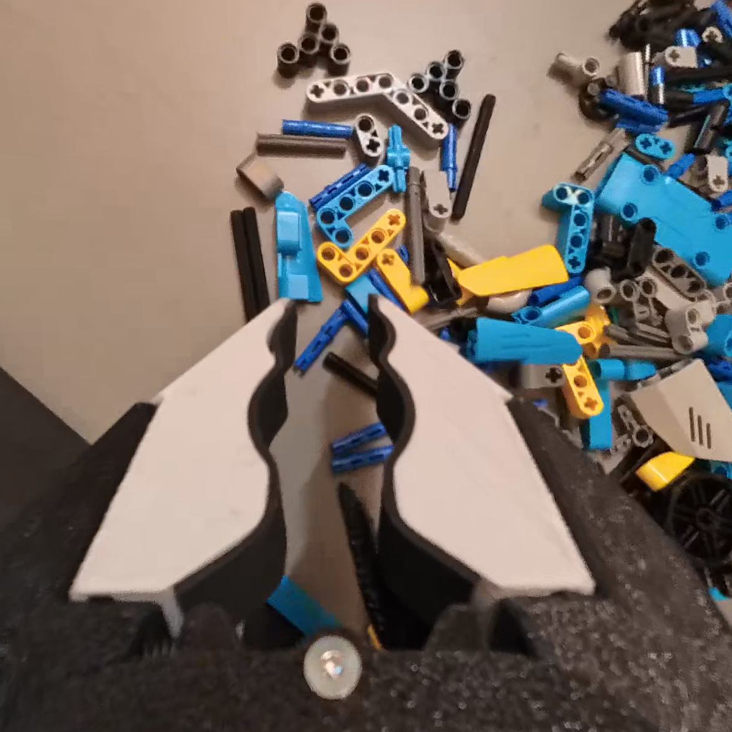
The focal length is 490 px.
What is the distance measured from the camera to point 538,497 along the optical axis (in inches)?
3.04

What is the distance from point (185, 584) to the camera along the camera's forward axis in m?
0.063

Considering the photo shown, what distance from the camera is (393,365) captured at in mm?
105

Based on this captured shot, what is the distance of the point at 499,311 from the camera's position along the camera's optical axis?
17.3 centimetres

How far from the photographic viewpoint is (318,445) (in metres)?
0.167

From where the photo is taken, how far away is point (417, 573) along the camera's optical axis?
7.2 centimetres

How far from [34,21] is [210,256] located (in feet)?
0.322

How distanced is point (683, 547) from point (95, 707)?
0.581ft

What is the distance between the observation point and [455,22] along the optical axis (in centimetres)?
18.1

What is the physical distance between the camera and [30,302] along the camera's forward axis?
153 mm

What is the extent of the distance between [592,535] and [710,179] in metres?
0.174

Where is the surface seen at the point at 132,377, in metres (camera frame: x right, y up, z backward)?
(-0.077, -0.004, -0.158)

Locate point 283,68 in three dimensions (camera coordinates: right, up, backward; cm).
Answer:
(-2.9, 10.3, -16.5)

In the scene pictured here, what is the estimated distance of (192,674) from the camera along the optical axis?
0.167ft

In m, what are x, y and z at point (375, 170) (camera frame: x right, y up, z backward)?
(0.003, 0.066, -0.164)
